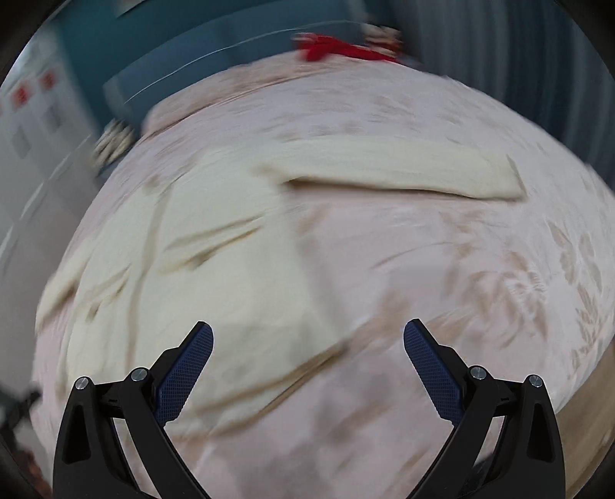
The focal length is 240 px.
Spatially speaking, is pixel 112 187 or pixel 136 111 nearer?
pixel 112 187

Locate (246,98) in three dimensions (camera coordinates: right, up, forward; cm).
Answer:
(-30.6, 79.1, 95.5)

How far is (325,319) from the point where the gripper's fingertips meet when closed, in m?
0.083

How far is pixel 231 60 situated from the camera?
3.745ft

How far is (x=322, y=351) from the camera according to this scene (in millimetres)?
192

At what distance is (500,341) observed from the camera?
18.6 centimetres

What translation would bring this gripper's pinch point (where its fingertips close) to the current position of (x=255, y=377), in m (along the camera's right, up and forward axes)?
(-0.048, -0.068, 0.057)

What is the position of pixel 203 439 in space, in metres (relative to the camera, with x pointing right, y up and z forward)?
(-0.117, -0.201, 0.187)

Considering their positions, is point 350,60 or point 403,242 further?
point 350,60

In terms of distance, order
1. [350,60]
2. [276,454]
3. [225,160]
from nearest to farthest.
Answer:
[276,454] < [225,160] < [350,60]

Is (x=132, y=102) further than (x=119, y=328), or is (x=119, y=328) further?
(x=132, y=102)

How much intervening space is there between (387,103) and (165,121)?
120.2cm

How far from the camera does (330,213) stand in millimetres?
346

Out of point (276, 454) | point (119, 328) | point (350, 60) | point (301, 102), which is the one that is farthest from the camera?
point (350, 60)

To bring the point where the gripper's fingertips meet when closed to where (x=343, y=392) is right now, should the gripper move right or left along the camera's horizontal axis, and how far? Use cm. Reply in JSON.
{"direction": "right", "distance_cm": 3.1}

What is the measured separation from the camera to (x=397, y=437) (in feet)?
0.528

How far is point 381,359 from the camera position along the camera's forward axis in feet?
0.689

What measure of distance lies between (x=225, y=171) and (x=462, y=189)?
1.558 ft

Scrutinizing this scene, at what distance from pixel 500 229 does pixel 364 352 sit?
0.265 m

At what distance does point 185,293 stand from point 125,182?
835 millimetres

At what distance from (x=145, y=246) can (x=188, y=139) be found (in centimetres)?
59.2

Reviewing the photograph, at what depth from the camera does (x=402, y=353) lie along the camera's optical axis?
20.8 cm

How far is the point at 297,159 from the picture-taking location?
432 mm

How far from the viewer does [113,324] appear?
0.261 m

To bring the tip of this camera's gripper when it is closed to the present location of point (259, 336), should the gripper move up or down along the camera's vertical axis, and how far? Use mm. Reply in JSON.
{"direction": "down", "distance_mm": 34}

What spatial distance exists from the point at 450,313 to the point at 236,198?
1.227 feet

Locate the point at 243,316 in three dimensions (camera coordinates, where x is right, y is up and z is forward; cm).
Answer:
(-6.3, -5.6, 21.9)
